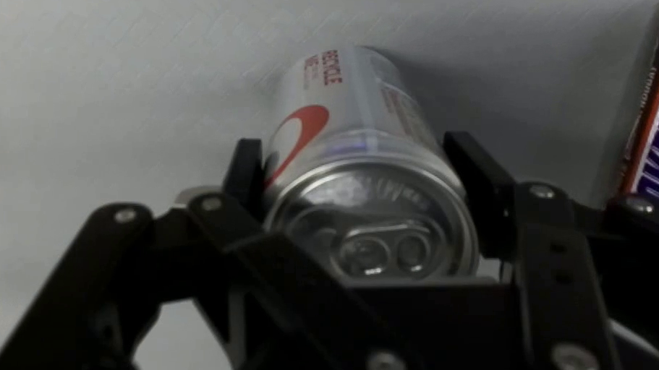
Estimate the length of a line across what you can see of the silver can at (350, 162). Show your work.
Physical size ≈ 4.8 cm
Endpoints: (266, 162), (447, 162)
Size in pixels = 447 - 266 = 181 px
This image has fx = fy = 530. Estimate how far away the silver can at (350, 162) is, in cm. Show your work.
Distance = focal length * physical size / size in pixels = 530 * 4.8 / 181 = 14.1 cm
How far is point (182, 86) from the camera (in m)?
0.24
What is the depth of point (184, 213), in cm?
12.1
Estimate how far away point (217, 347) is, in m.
0.28
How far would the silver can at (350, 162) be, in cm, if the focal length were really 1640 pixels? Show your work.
Distance = focal length * physical size / size in pixels = 1640 * 4.8 / 181 = 43.5 cm
